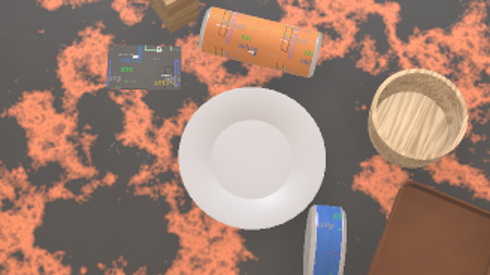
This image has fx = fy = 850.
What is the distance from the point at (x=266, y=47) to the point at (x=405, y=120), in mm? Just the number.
179
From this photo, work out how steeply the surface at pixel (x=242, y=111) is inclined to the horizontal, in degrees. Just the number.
22
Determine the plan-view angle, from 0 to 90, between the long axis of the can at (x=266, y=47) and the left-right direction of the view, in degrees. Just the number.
14
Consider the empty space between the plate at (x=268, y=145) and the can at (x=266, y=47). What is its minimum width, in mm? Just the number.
23
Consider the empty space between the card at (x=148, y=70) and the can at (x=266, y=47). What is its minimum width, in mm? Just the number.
24
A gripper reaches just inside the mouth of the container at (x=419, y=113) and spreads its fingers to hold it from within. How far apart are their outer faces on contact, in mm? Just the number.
93
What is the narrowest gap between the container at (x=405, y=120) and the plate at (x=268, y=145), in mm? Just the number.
52
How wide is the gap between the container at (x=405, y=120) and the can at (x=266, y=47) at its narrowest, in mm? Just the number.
72
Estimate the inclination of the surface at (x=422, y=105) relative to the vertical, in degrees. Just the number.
89
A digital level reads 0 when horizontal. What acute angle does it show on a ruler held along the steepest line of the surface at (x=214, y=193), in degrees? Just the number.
20
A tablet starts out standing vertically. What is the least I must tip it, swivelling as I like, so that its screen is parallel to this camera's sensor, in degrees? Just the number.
73
